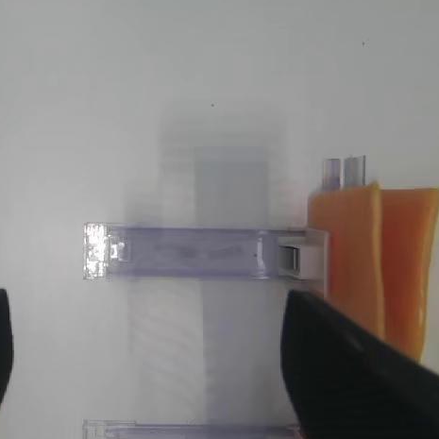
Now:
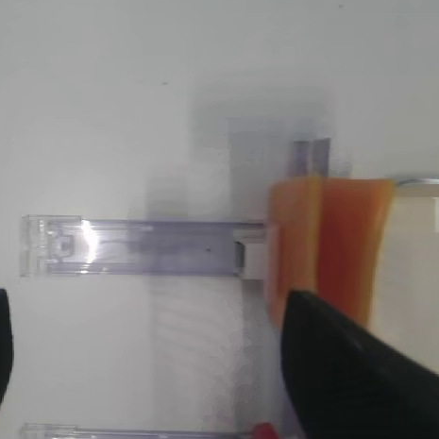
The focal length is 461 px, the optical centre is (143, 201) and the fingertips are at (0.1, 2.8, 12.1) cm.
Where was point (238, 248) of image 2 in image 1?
[287, 253]
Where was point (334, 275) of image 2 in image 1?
[394, 273]
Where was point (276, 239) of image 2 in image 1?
[328, 243]
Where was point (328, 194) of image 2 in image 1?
[386, 202]
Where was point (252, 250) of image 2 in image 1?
[307, 253]
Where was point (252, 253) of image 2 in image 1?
[307, 256]
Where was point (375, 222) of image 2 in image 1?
[427, 226]
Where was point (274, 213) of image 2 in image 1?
[319, 221]
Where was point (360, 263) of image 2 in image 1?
[419, 261]
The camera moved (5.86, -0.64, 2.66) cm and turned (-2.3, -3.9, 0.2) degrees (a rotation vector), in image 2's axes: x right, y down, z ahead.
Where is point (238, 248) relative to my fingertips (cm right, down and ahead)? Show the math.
Match in image 1: (287, 253)
Lens distortion: small
Without the rotation = (287, 253) rotated by (2.3, 3.9, -0.2) degrees = (322, 235)
Shift in x = 322 - 238 = 84 px
Pixels from centre = 322 - 143 = 179 px
Depth = (focal length * move right - pixels from centre * move ahead) / shift = (461 * 5.86 - 179 * 2.66) / 84 = (2701.46 - 476.14) / 84 = 2225.32 / 84 = 26.5 cm
Right of the camera = (x - centre x) * depth / focal length = (238 - 143) * 26.5 / 461 = 5.5 cm
Down from the camera = (y - centre y) * depth / focal length = (248 - 201) * 26.5 / 461 = 2.7 cm
Offset = (right, down, depth) - fingertips = (5.5, 2.7, 26.5) - (0.1, 2.8, 12.1) = (5.4, -0.1, 14.4) cm
Is that point where the fingertips would close? no
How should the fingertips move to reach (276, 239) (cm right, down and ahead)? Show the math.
Match in image 1: (328, 243)
Lens distortion: small
Without the rotation = (328, 243) rotated by (2.3, 3.9, -0.2) degrees = (365, 225)
Shift in x = 365 - 276 = 89 px
Pixels from centre = 365 - 143 = 222 px
Depth = (focal length * move right - pixels from centre * move ahead) / shift = (461 * 5.86 - 222 * 2.66) / 89 = (2701.46 - 590.52) / 89 = 2110.94 / 89 = 23.7 cm
Right of the camera = (x - centre x) * depth / focal length = (276 - 143) * 23.7 / 461 = 6.8 cm
Down from the camera = (y - centre y) * depth / focal length = (239 - 201) * 23.7 / 461 = 2.0 cm
Offset = (right, down, depth) - fingertips = (6.8, 2.0, 23.7) - (0.1, 2.8, 12.1) = (6.7, -0.8, 11.6) cm
Is that point where the fingertips would close? no
